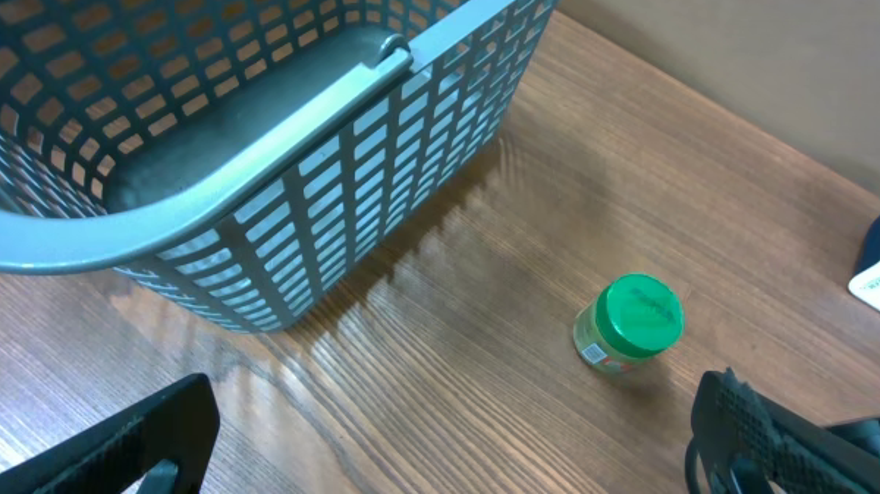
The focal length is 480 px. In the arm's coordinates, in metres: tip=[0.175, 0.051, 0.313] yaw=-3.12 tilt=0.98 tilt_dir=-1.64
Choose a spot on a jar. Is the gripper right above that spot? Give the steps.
Jar: at (629, 324)
Spot straight below the gripper: (401, 473)
Error right in the picture ≈ 0.169 m
Error up in the picture ≈ 0.103 m
Picture right, in the arm's axes = (cos(yaw), sin(yaw)) = (cos(-3.12), sin(-3.12)) = (-1.000, -0.022)
Picture up, in the arm's axes = (-sin(yaw), cos(yaw)) = (0.022, -1.000)
Move = error right × picture right + error up × picture up = 0.169 × (-1.000, -0.022) + 0.103 × (0.022, -1.000) = (-0.167, -0.107) m
Target = tip + move = (0.175, 0.051) + (-0.167, -0.107) = (0.008, -0.056) m
Length of the move = √((-0.167)² + (-0.107)²) = 0.198 m
Lined up (within 0.02 m)? 0.198 ≥ 0.02, so no
